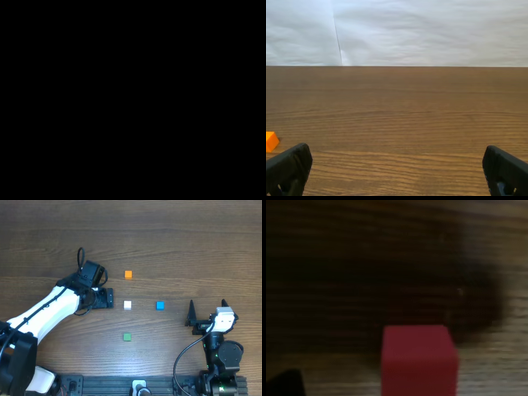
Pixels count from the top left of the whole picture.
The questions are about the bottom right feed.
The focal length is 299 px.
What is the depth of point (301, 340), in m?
0.12
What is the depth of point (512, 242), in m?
0.12
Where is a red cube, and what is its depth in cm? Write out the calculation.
Pixel: (417, 371)
Opposite edges: (381, 374), (457, 374)
Apparent size = 457 - 381 = 76 px
True size: about 2.4 cm
Depth = focal length * true size / apparent size = 299 * 2.4 / 76 = 9.4 cm
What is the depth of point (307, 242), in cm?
11.0
